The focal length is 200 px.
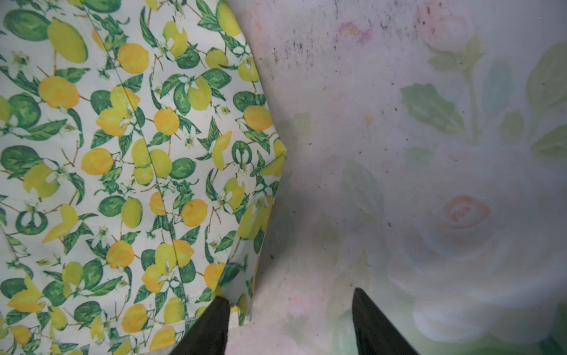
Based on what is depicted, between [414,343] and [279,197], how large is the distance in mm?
141

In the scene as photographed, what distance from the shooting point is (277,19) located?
0.570 ft

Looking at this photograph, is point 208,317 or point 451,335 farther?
point 451,335

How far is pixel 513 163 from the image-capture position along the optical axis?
14.3 centimetres

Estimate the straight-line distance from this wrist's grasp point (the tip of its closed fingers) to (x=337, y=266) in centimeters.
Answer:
7.3

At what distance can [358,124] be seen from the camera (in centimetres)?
16.0

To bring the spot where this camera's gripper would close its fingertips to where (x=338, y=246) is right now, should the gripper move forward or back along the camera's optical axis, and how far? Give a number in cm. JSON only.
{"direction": "forward", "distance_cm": 6.1}

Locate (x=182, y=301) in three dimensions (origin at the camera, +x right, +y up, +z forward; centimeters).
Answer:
(-8.7, -9.3, 16.7)

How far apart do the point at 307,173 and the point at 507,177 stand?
143 millimetres

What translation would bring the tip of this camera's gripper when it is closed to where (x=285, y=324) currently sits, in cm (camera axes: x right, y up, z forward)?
(0.0, -5.4, 6.3)

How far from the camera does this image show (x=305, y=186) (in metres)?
0.163

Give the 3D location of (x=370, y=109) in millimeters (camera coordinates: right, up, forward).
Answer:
(68, 54, 159)

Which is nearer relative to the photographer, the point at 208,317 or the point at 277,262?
the point at 208,317

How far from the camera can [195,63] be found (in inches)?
6.57

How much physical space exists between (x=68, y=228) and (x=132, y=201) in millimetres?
58

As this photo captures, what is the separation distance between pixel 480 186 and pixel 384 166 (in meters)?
0.067

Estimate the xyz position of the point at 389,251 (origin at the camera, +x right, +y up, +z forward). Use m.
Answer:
(0.079, -0.048, 0.151)

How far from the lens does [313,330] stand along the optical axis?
155 millimetres

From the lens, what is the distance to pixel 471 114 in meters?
0.149

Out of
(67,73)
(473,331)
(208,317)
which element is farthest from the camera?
(67,73)

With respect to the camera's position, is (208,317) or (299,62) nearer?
(208,317)

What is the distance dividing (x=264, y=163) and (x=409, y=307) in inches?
5.86

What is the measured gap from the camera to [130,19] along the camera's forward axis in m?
0.160

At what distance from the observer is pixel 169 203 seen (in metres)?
0.169

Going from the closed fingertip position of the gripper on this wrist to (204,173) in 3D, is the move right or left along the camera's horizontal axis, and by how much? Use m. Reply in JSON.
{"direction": "left", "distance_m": 0.068}

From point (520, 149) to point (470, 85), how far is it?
5.5cm

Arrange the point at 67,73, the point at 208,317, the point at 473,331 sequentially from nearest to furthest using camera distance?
the point at 208,317, the point at 473,331, the point at 67,73
